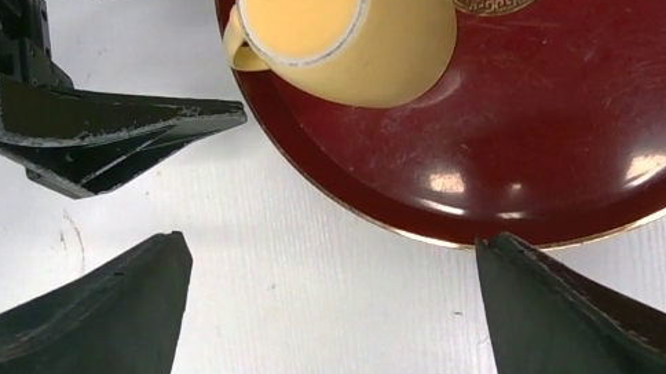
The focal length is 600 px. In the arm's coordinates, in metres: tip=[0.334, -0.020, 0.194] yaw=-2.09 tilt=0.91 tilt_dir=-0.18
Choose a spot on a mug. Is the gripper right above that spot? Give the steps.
Mug: at (341, 22)
Spot straight below the gripper: (467, 193)
Error right in the picture ~ -0.027 m
Error up in the picture ~ 0.071 m
Picture right, in the arm's axes = (cos(yaw), sin(yaw)) = (cos(-2.09), sin(-2.09)) = (-0.496, -0.868)
Picture up, in the arm's axes = (-sin(yaw), cos(yaw)) = (0.868, -0.496)
Move = error right * picture right + error up * picture up = -0.027 * (-0.496, -0.868) + 0.071 * (0.868, -0.496) = (0.075, -0.012) m
Goal = tip + move = (0.334, -0.020) + (0.075, -0.012) = (0.409, -0.032) m
Distance to move = sqrt(0.075**2 + (-0.012)**2) = 0.076 m
Lined up (within 0.02 m)? 0.076 >= 0.02, so no
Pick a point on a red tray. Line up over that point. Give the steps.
Red tray: at (621, 88)
Spot straight below the gripper: (467, 193)
Error right in the picture ~ 0.073 m
Error up in the picture ~ 0.052 m
Picture right, in the arm's axes = (cos(yaw), sin(yaw)) = (cos(-2.09), sin(-2.09)) = (-0.496, -0.868)
Picture up, in the arm's axes = (-sin(yaw), cos(yaw)) = (0.868, -0.496)
Move = error right * picture right + error up * picture up = 0.073 * (-0.496, -0.868) + 0.052 * (0.868, -0.496) = (0.009, -0.089) m
Goal = tip + move = (0.334, -0.020) + (0.009, -0.089) = (0.343, -0.109) m
Distance to move = sqrt(0.009**2 + (-0.089)**2) = 0.089 m
Lined up already (within 0.02 m)? 0.089 >= 0.02, so no
